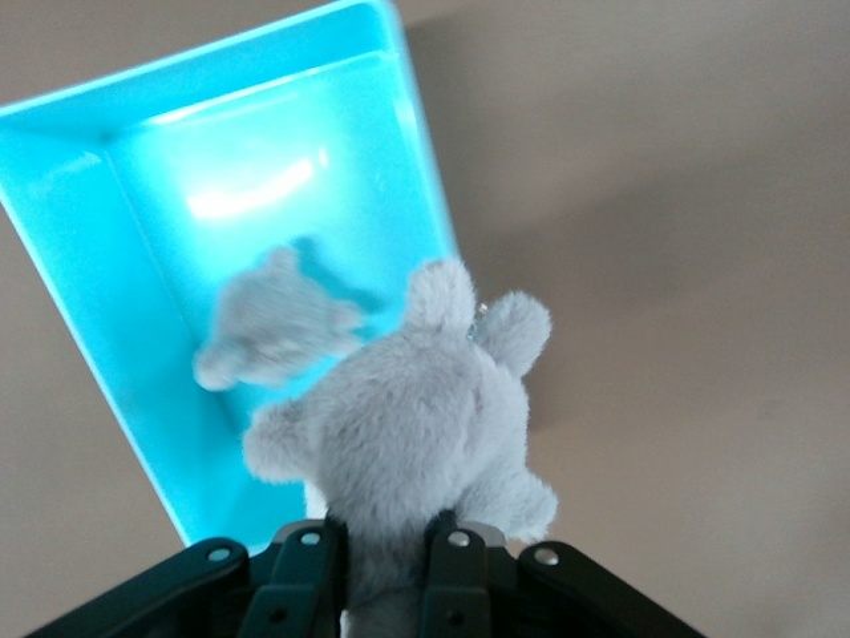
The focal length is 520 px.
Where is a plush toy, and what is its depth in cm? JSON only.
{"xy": [279, 322], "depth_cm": 35.6}
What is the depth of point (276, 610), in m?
0.090
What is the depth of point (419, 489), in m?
0.133
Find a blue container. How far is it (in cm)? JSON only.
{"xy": [154, 178], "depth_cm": 38.1}
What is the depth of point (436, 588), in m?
0.097
